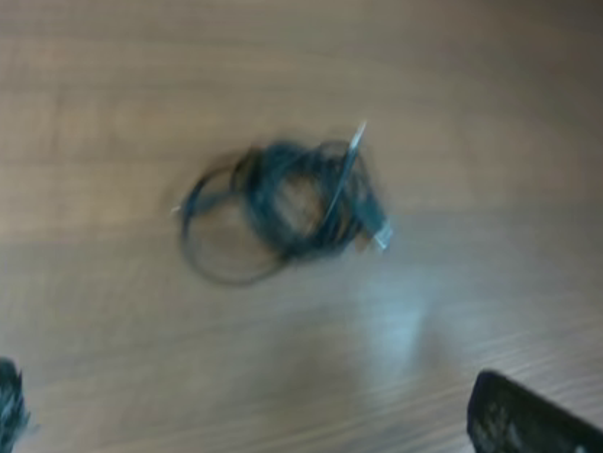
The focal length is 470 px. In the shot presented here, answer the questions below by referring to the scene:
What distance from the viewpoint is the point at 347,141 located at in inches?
16.01

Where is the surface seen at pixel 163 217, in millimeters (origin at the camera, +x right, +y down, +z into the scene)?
(-92, -6, 305)

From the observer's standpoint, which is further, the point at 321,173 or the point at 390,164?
the point at 390,164

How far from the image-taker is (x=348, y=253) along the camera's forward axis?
14.49 inches

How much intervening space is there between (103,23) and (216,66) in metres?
0.09

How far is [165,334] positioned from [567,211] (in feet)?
1.45

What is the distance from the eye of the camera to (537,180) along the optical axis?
0.52 meters

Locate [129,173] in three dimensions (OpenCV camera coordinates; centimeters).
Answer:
(-11.5, -3.5, 30.3)

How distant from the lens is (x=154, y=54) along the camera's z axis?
0.34 metres

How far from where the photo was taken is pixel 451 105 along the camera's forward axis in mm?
493

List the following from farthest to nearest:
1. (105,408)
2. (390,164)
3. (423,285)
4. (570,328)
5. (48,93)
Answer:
(570,328) → (390,164) → (423,285) → (48,93) → (105,408)

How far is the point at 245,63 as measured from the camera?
383mm

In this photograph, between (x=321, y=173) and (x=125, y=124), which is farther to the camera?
(x=321, y=173)

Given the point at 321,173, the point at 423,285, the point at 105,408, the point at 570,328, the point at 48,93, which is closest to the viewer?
the point at 105,408

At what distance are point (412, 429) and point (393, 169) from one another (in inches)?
8.23

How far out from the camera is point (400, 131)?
1.455 feet

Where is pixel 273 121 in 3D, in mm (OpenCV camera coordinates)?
(-23, -84, 376)

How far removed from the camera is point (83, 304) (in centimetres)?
26.4

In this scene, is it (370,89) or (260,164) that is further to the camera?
(370,89)

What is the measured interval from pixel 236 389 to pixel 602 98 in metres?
0.62

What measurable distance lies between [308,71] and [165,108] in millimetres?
140

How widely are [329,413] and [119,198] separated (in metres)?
0.20

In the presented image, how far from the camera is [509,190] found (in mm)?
490
